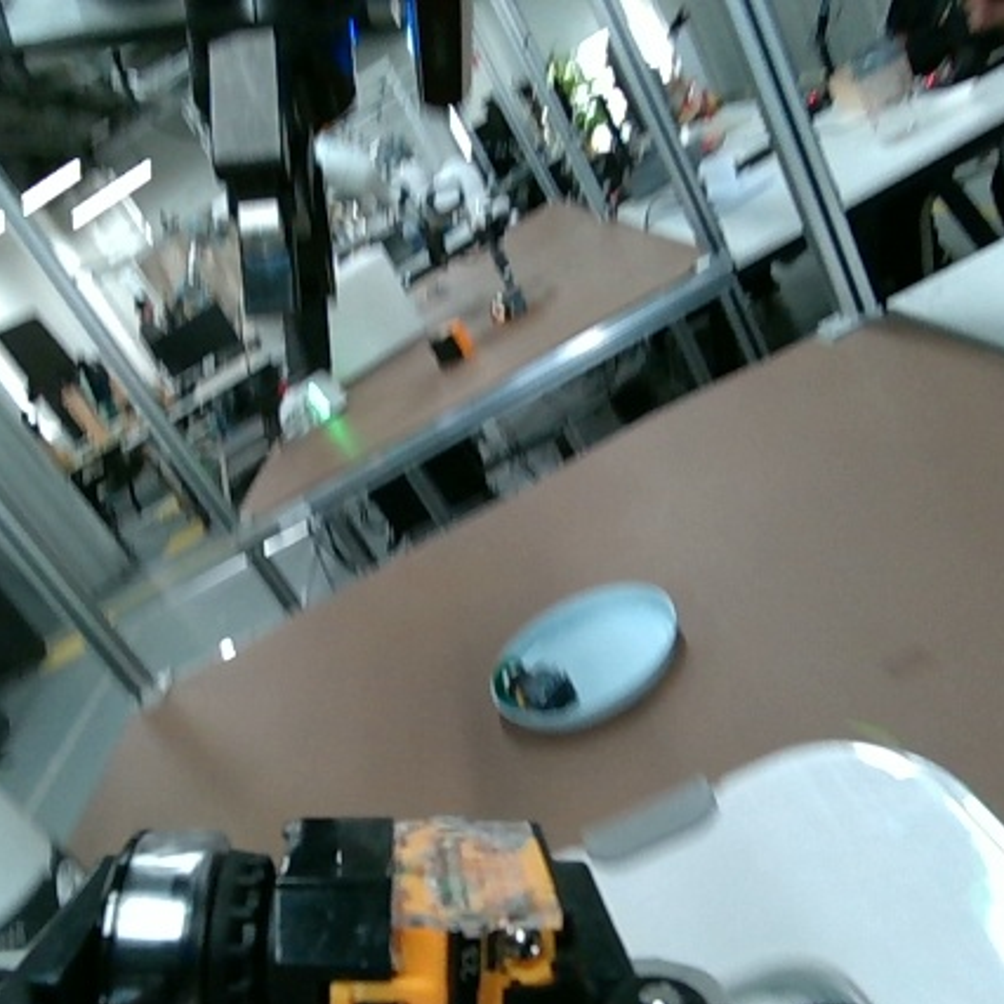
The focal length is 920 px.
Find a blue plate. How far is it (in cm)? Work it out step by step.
Location: (611, 637)
Edge pixels: (495, 704), (674, 615)
Size in pixels = √((674 - 495)² + (704 - 615)²) = 200 px
True size ≈ 18.4 cm
Distance = focal length · true size / size in pixels = 920 · 18.4 / 200 = 84.6 cm
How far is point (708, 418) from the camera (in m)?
1.193
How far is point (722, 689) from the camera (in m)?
0.733
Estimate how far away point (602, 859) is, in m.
0.420
